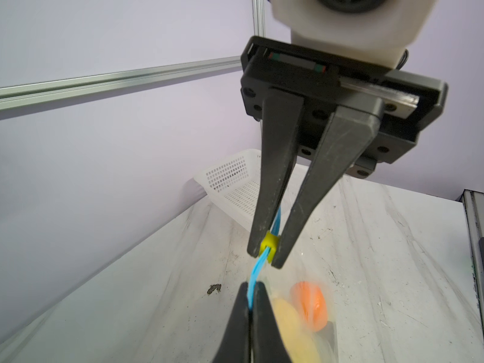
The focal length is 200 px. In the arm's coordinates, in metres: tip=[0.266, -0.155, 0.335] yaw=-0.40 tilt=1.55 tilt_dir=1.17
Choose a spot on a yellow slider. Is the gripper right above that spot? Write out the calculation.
Yellow slider: at (271, 243)
Spot straight below the gripper: below the picture
Gap right in the picture ≈ 0.012 m
Gap up in the picture ≈ 0.019 m
Picture right, in the arm's axes = (cos(yaw), sin(yaw)) = (cos(-0.40), sin(-0.40)) = (0.921, -0.389)
Picture up, in the arm's axes = (-sin(yaw), cos(yaw)) = (0.389, 0.921)
Move = gap right * picture right + gap up * picture up = 0.012 * (0.921, -0.389) + 0.019 * (0.389, 0.921) = (0.018, 0.013) m
Goal = tip + move = (0.266, -0.155) + (0.018, 0.013) = (0.284, -0.142) m
Length of the move = sqrt(0.018^2 + 0.013^2) = 0.022 m
Lined up (within 0.02 m)? 0.022 >= 0.02, so no
